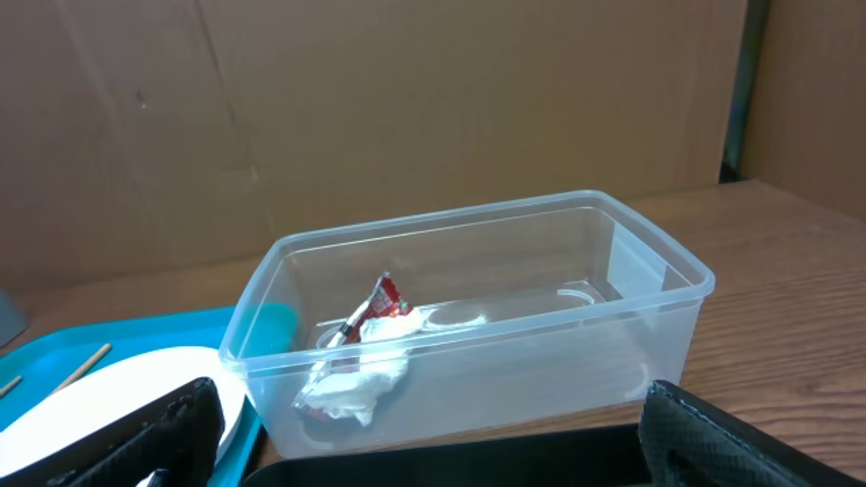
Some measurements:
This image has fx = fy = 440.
<question>Distance from the jaw tips to the plate seen at x=112, y=391 along the approach axis?</question>
<answer>20.9 centimetres more.</answer>
<question>Align with the plate seen at x=112, y=391: left or right?</question>
<answer>Going by the photo, left.</answer>
